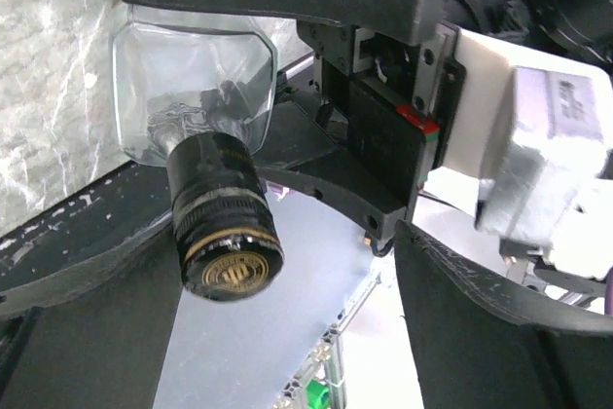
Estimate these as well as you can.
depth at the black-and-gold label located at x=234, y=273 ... 12 centimeters
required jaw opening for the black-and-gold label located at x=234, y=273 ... 2 centimeters
